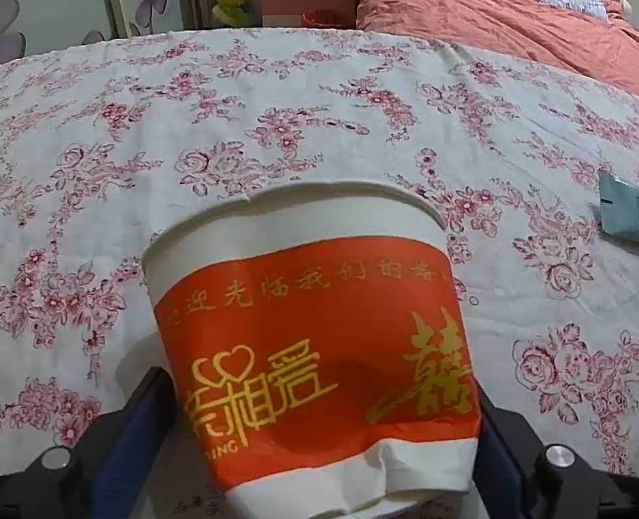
Query: ok so pixel (408, 421) and pixel (387, 96), which one is further away from the camera in this shot
Use a full sentence.
Result: From the camera's viewpoint, the farther of pixel (408, 421) and pixel (387, 96) is pixel (387, 96).
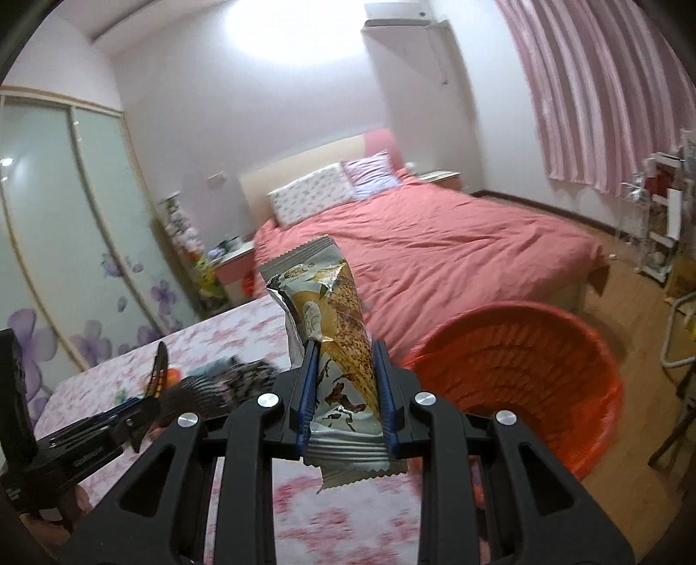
Query: ok so pixel (476, 281) and pixel (399, 510), which one is further away from the camera in this shot
Use a full sentence.
Result: From the camera's viewpoint, the farther of pixel (476, 281) and pixel (399, 510) is pixel (476, 281).
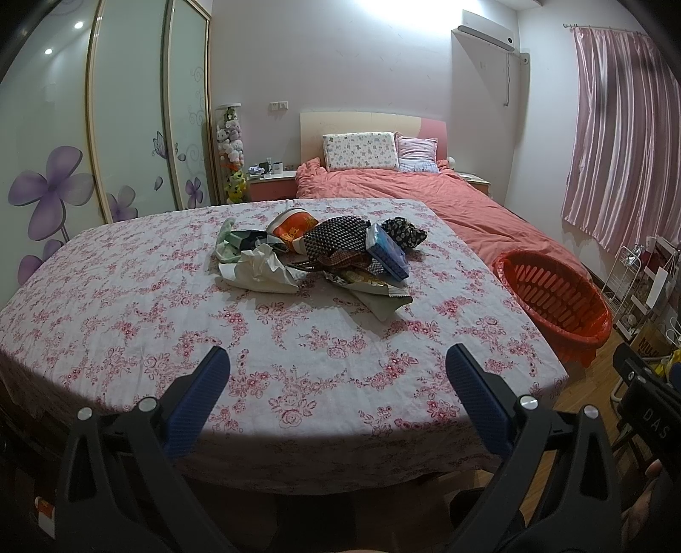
Query: ok so pixel (209, 190) and pixel (384, 197), which one is further away from the camera in this shot
Use a full sentence.
Result: From the camera's viewpoint, the farther of pixel (209, 190) and pixel (384, 197) is pixel (209, 190).
